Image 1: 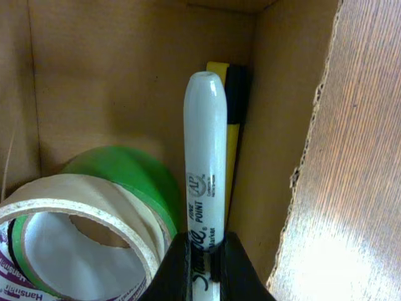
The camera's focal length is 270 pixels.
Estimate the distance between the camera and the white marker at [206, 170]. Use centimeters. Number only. 7.7
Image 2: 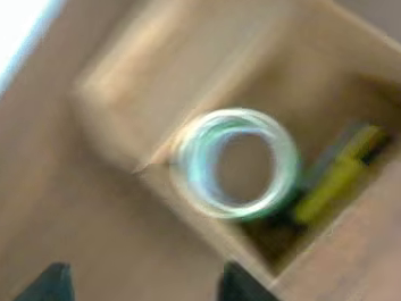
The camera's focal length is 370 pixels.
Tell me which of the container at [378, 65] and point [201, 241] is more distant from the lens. point [201, 241]
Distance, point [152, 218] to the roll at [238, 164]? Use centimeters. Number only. 11.5
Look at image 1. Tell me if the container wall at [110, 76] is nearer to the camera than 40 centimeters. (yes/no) Yes.
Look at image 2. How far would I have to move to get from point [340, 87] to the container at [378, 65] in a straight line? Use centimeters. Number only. 5.1
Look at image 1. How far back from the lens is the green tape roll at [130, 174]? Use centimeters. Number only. 14.6
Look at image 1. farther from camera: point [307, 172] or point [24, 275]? point [307, 172]
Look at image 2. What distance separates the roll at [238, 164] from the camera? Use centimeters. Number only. 40.8
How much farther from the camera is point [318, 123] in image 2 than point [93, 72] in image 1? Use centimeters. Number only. 22.5
